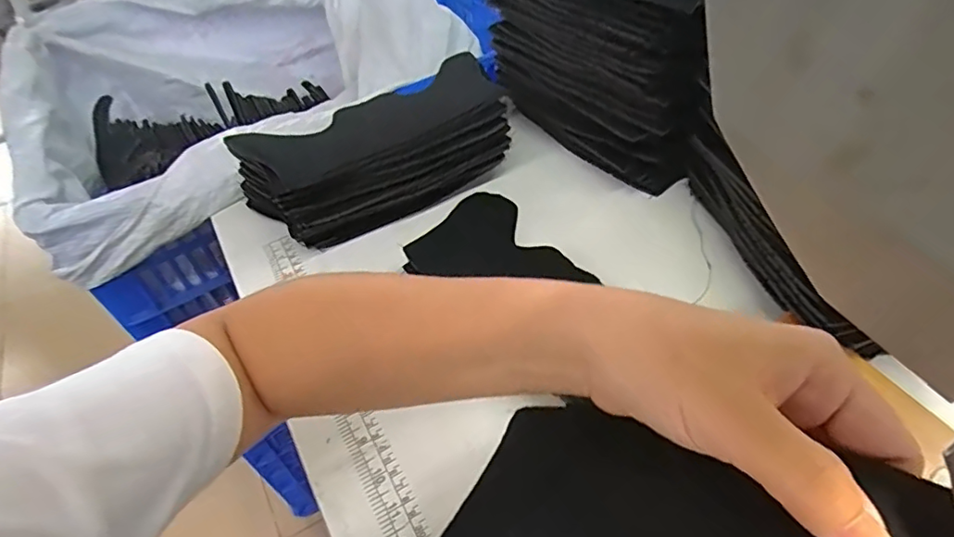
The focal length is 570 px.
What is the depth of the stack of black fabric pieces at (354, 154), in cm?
53.2
